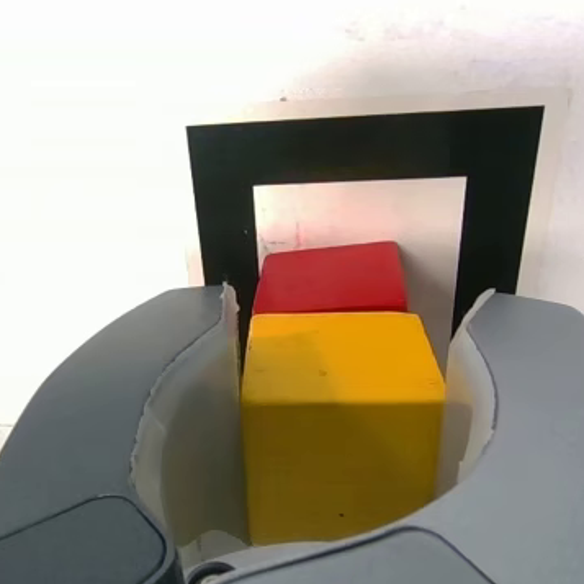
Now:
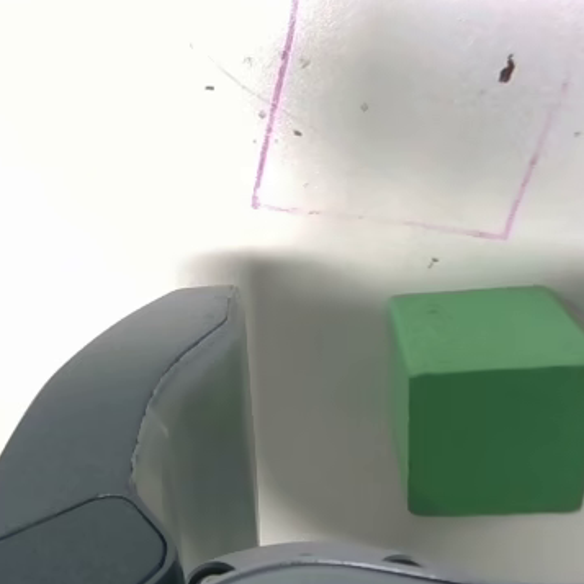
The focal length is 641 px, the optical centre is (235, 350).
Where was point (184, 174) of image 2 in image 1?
out of view
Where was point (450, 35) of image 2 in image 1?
out of view
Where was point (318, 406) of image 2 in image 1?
out of view
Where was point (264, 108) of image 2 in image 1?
out of view
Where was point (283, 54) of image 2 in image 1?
out of view
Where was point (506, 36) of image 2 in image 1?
out of view
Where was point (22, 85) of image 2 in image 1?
out of view
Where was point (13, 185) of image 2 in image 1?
out of view
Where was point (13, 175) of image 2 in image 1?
out of view
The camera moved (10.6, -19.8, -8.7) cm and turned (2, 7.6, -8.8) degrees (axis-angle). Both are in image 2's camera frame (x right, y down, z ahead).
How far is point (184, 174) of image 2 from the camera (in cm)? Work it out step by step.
Same point in image 1: out of view, so can't triangulate
Depth ~ 15.7 cm
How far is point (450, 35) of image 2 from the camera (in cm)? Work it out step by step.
Same point in image 1: out of view, so can't triangulate
Depth ~ 13.7 cm
